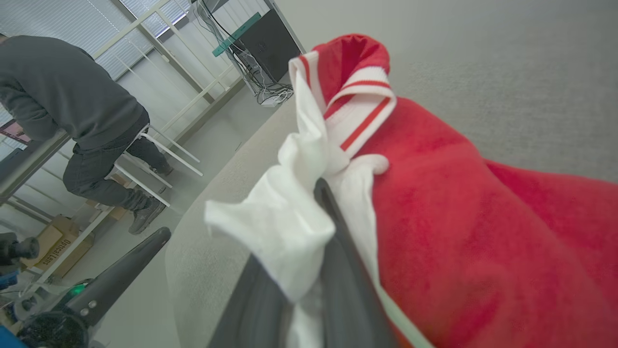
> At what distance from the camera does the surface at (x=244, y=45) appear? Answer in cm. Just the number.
157.8
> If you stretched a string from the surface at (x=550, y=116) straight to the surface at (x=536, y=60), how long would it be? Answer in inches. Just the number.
3.6
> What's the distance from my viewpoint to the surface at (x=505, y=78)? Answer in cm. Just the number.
21.2
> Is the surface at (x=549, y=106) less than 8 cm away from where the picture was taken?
no
